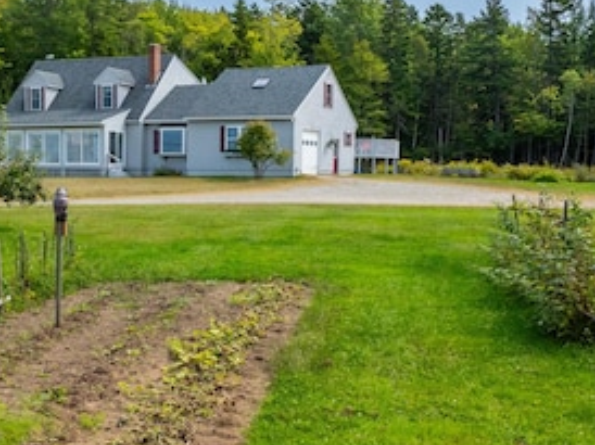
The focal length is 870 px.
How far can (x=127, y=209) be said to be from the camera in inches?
732

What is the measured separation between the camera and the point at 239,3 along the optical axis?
55.2 metres

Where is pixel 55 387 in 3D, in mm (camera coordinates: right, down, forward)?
(-1696, 1155, 5943)

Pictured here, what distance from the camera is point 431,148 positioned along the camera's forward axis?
198 ft

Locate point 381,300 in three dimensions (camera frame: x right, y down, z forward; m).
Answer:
(0.87, 0.83, 9.36)

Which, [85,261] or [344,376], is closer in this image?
[344,376]

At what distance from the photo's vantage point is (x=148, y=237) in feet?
45.1

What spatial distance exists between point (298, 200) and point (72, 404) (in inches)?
659

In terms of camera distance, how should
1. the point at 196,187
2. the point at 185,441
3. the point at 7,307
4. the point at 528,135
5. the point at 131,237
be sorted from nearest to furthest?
the point at 185,441, the point at 7,307, the point at 131,237, the point at 196,187, the point at 528,135

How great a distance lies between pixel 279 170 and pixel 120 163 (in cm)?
729

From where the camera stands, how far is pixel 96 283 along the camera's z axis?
33.5 feet

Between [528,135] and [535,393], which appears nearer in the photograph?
[535,393]

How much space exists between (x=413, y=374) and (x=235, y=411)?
1726mm

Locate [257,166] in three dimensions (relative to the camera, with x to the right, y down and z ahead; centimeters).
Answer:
(-156, -213, 3318)

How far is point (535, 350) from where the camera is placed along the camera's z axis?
7.69 meters

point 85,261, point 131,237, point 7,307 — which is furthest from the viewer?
point 131,237

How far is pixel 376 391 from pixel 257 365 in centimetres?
102

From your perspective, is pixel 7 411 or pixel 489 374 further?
pixel 489 374

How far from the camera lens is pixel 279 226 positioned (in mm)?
15345

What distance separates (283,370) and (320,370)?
29cm

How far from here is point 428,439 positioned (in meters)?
5.42

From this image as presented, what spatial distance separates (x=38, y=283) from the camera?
961 centimetres

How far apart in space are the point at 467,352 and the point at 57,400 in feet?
11.7
